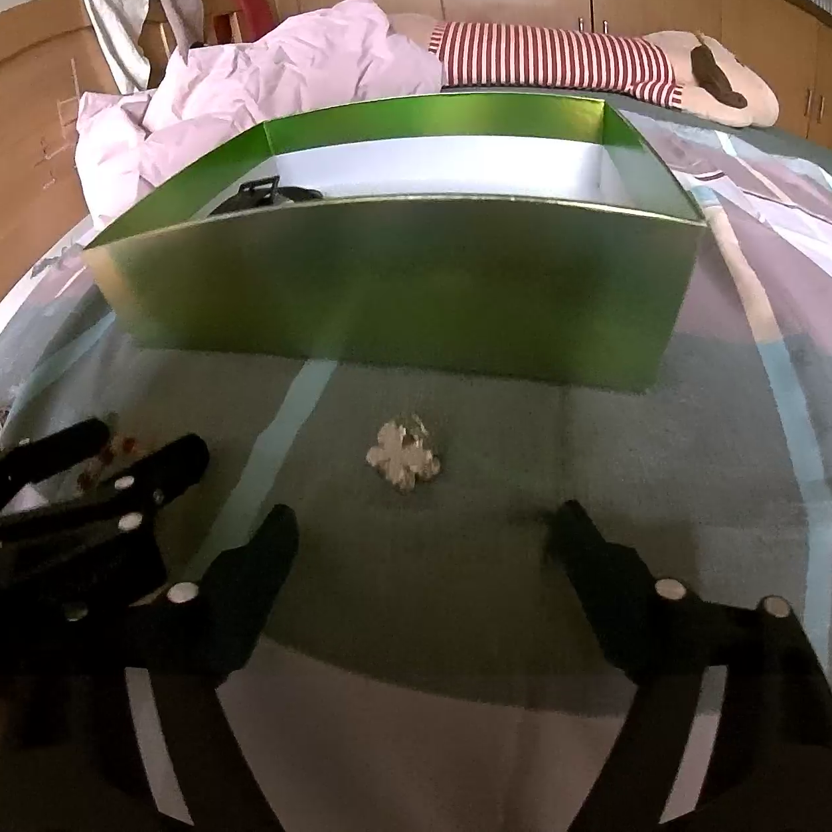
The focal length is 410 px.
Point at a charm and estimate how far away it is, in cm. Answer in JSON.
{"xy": [402, 455], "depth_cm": 12.5}
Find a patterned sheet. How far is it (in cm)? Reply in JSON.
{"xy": [690, 473], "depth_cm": 11.6}
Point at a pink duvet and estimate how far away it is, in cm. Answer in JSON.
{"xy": [339, 54], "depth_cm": 39.3}
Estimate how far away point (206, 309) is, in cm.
16.0
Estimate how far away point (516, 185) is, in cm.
26.1
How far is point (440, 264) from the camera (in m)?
0.119
